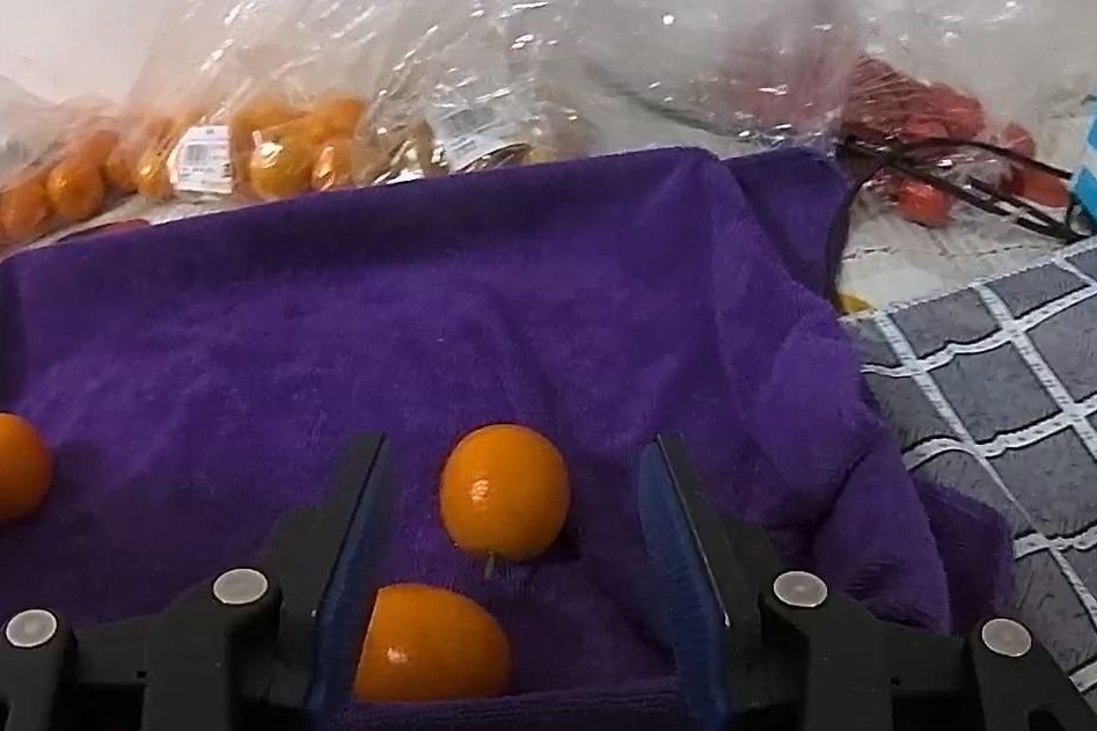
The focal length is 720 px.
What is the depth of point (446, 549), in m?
0.170
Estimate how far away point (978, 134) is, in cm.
27.1
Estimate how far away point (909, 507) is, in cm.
12.3
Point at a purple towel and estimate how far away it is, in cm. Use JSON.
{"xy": [197, 368], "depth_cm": 24.7}
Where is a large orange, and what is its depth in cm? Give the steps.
Position in the image: (505, 494)
Edge pixels: (440, 492), (569, 492)
Apparent size = 569 - 440 = 129 px
Actual size: about 3.0 cm
Distance = focal length * actual size / apparent size = 720 * 3.0 / 129 = 16.7 cm
